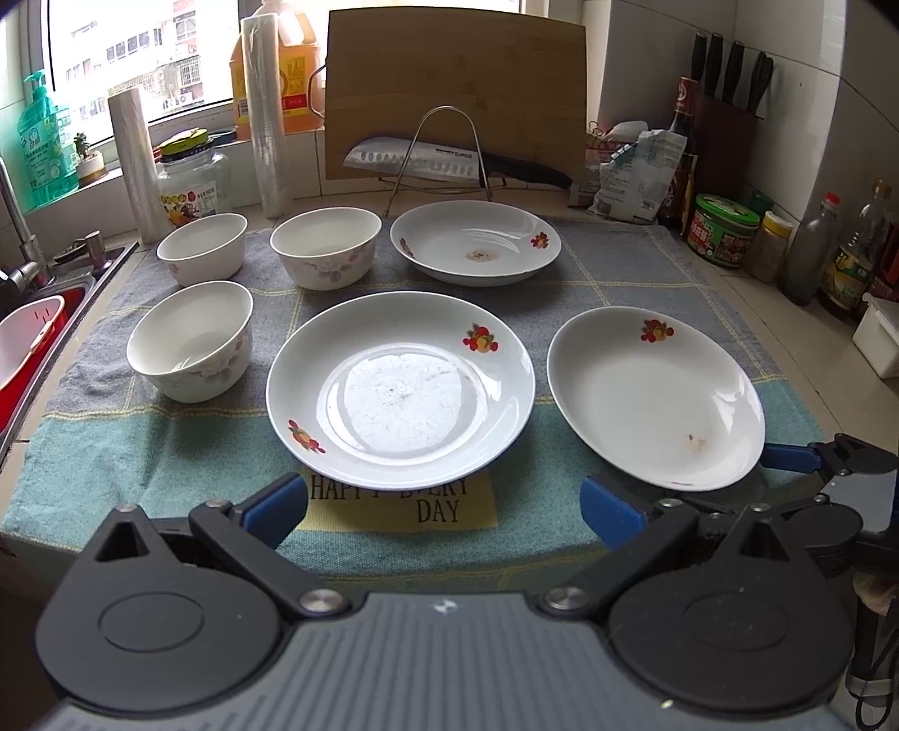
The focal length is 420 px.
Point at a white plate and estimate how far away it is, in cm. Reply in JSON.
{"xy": [382, 397], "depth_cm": 29.5}
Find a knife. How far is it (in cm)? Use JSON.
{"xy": [444, 163], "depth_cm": 48.8}
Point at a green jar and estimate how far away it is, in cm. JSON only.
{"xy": [722, 226], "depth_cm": 45.0}
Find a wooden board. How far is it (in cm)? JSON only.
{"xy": [516, 72], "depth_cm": 44.3}
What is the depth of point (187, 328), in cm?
30.8
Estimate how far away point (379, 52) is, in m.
0.414
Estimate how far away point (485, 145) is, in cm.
48.7
